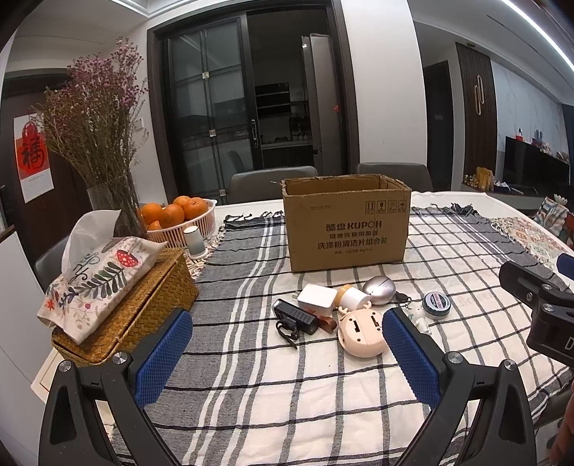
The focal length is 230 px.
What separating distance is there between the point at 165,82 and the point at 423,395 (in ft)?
7.123

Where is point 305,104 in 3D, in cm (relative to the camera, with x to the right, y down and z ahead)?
(29.0, -207.0, 329.2)

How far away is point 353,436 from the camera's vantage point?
15.8cm

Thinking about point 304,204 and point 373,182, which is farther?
point 373,182

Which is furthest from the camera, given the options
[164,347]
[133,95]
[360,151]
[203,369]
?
[360,151]

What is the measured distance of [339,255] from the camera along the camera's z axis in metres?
0.416

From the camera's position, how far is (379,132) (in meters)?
1.496

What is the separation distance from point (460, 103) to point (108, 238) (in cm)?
343.6

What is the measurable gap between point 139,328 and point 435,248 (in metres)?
0.585

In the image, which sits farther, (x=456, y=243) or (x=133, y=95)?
(x=456, y=243)

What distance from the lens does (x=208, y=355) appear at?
0.276 metres

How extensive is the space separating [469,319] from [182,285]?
47.8cm

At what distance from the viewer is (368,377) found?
0.223 m

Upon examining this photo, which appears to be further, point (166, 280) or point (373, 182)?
point (373, 182)

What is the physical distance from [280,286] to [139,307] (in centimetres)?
24.6

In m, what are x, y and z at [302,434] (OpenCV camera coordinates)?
(0.016, 0.206, 0.169)

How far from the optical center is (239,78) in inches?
56.90

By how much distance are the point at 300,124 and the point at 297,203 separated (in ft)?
11.679

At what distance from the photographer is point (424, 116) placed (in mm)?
1402

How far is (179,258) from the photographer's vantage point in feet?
1.164

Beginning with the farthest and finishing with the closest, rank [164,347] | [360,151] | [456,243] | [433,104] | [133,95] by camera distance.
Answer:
[433,104]
[360,151]
[456,243]
[133,95]
[164,347]

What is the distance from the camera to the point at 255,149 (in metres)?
1.683

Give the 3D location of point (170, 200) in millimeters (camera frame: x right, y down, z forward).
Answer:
(-995, -291, 1780)
